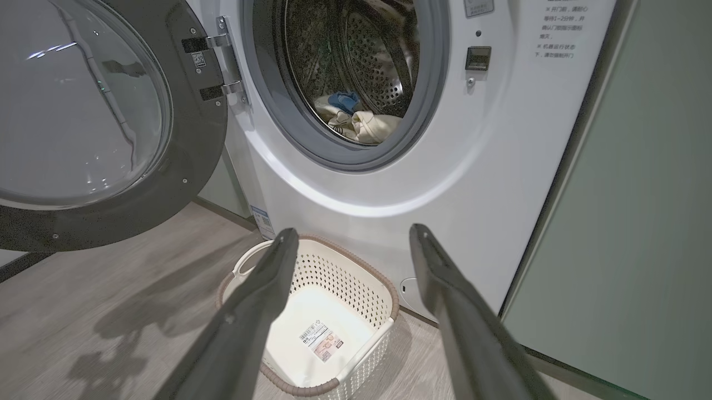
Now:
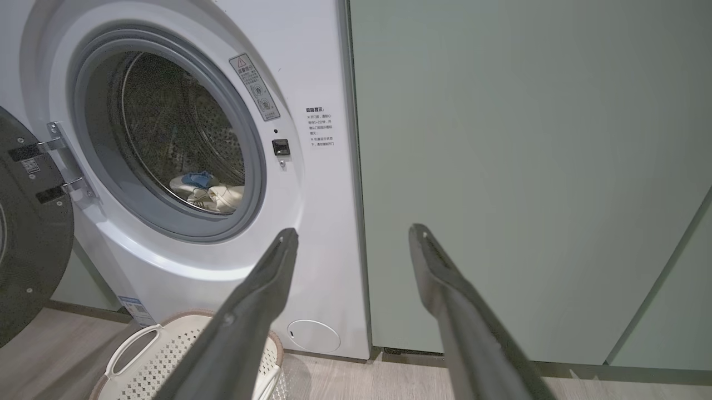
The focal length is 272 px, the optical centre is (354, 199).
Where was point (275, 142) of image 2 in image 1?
[471, 50]
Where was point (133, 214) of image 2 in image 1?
[278, 127]
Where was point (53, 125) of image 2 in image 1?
[222, 20]
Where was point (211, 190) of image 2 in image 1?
[357, 115]
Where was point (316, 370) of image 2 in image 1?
[418, 333]
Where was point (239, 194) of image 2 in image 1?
[385, 124]
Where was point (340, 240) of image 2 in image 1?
[516, 202]
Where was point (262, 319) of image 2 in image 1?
on the gripper
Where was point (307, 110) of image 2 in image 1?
[549, 0]
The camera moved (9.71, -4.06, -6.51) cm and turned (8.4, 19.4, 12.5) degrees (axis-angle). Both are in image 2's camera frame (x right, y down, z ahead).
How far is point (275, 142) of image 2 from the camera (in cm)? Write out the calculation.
Same point in image 1: (471, 50)
Lens distortion: small
Corrected for the turn = (471, 50) rotated by (-8.4, -19.4, -12.5) degrees = (343, 96)
Shift in x = 343 - 275 = 68 px
Pixels from centre = 343 - 354 = -11 px
Depth = (focal length * move right - pixels from centre * move ahead) / shift = (272 * 9.71 - (-11) * (-6.51)) / 68 = (2641.12 - 71.61) / 68 = 2569.51 / 68 = 37.8 cm
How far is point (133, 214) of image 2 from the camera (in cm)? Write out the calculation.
Same point in image 1: (278, 127)
Lens distortion: small
Corrected for the turn = (278, 127) rotated by (-8.4, -19.4, -12.5) degrees = (155, 191)
Shift in y = 191 - 214 = -23 px
Pixels from centre = 191 - 199 = -8 px
Depth = (focal length * move down - pixels from centre * move ahead) / shift = (272 * (-4.06) - (-8) * (-6.51)) / (-23) = (-1104.32 - 52.08) / (-23) = -1156.4 / (-23) = 50.3 cm
